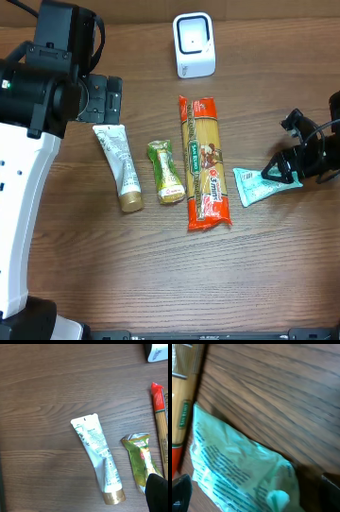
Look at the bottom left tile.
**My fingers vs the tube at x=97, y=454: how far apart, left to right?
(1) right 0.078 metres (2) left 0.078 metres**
1

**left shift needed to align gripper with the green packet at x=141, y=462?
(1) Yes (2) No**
2

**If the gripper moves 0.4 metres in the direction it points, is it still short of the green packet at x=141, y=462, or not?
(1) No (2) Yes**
1

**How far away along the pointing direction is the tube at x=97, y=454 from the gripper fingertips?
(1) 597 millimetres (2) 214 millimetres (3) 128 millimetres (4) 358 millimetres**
2

